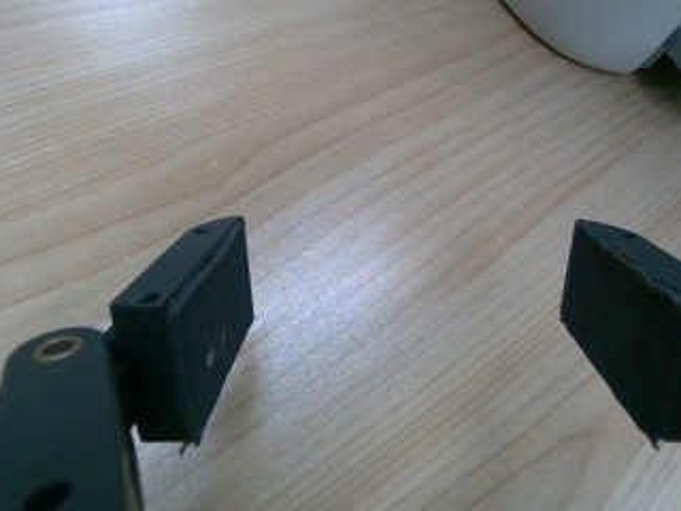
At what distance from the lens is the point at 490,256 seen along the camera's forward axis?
0.479 ft

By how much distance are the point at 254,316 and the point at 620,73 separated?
0.623 feet

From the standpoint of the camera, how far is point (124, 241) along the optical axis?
0.135m

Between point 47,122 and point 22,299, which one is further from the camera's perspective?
point 47,122

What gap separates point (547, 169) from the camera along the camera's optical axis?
0.546 ft

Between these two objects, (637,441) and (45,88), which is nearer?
(637,441)

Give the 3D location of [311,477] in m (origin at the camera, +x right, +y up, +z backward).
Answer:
(-0.007, -0.054, -0.112)

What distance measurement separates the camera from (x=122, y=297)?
0.072 meters

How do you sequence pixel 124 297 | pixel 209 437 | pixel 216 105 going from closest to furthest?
1. pixel 124 297
2. pixel 209 437
3. pixel 216 105

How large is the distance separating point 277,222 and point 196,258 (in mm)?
61

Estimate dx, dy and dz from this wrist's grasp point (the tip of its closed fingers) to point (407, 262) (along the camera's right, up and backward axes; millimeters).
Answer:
(2, 5, -30)

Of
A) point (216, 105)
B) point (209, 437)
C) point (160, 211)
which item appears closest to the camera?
point (209, 437)

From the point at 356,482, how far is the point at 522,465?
0.044 metres

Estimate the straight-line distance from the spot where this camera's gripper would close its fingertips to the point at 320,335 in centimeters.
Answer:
3.3

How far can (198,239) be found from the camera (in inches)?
3.63

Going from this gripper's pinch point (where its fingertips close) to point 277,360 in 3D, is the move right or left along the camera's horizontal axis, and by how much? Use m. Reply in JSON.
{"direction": "left", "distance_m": 0.036}

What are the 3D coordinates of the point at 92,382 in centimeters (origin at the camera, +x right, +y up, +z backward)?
(-3.2, -1.7, -6.3)

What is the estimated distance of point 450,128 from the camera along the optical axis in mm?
170

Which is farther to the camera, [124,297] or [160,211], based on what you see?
[160,211]

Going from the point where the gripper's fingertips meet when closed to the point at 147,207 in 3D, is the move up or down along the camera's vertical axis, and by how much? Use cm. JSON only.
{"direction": "up", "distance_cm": 2.2}

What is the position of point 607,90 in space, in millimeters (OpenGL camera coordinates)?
(117, 72, -192)

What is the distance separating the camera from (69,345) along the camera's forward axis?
0.235 ft

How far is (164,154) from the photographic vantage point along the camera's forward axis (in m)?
0.150

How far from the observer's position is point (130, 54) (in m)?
0.168

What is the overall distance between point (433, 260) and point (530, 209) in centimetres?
4.4

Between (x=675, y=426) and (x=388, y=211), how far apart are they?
97 mm

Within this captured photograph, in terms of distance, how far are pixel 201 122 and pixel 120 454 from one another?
126 millimetres
